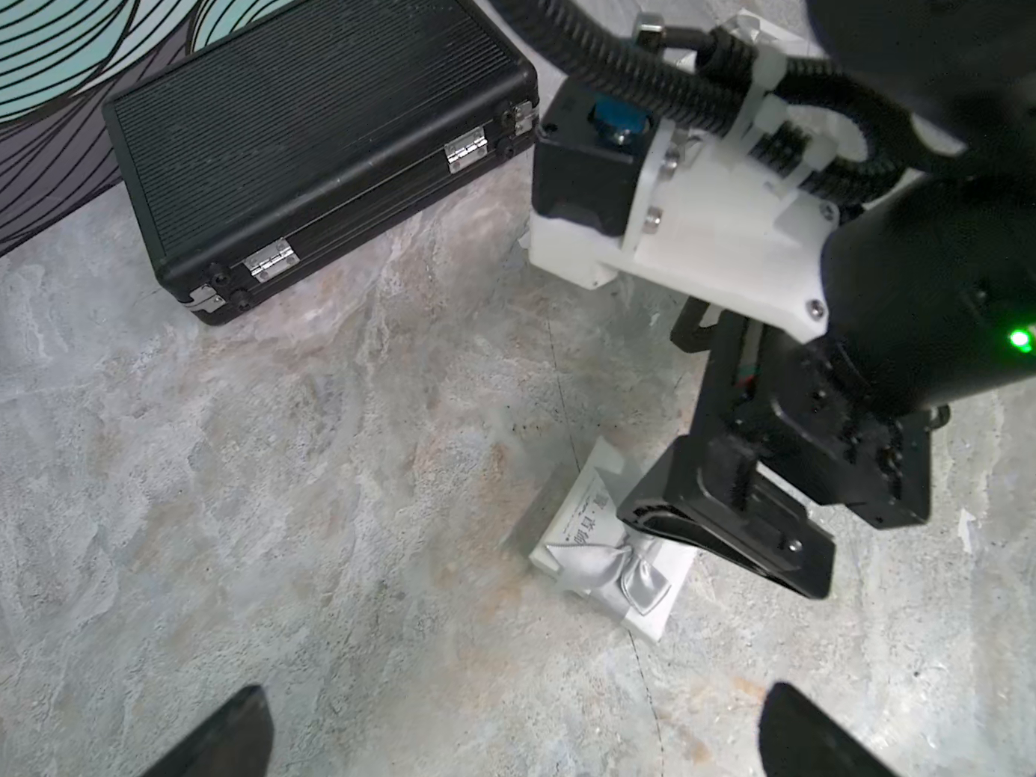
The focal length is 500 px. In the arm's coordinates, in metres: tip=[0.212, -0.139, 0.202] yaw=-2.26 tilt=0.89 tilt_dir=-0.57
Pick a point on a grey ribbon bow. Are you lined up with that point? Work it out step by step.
Grey ribbon bow: pixel (606, 571)
Spot straight below the gripper: (564, 665)
Error right in the image ≈ 0.024 m
Error up in the image ≈ 0.040 m
Image right, in the arm's axes = (cos(yaw), sin(yaw)) = (cos(-2.26), sin(-2.26)) = (-0.636, -0.772)
Image up, in the arm's axes = (-sin(yaw), cos(yaw)) = (0.772, -0.636)
Move = error right × image right + error up × image up = 0.024 × (-0.636, -0.772) + 0.040 × (0.772, -0.636) = (0.016, -0.044) m
Goal = tip + move = (0.212, -0.139) + (0.016, -0.044) = (0.228, -0.183) m
Length of the move = √(0.016² + (-0.044)²) = 0.047 m
Lined up (within 0.02 m)? 0.047 ≥ 0.02, so no
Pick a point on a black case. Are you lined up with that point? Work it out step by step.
Black case: pixel (361, 101)
Spot straight below the gripper: (564, 665)
Error right in the image ≈ -0.131 m
Error up in the image ≈ 0.352 m
Image right, in the arm's axes = (cos(yaw), sin(yaw)) = (cos(-2.26), sin(-2.26)) = (-0.636, -0.772)
Image up, in the arm's axes = (-sin(yaw), cos(yaw)) = (0.772, -0.636)
Move = error right × image right + error up × image up = -0.131 × (-0.636, -0.772) + 0.352 × (0.772, -0.636) = (0.355, -0.123) m
Goal = tip + move = (0.212, -0.139) + (0.355, -0.123) = (0.567, -0.262) m
Length of the move = √(0.355² + (-0.123)²) = 0.376 m
Lined up (within 0.02 m)? 0.376 ≥ 0.02, so no
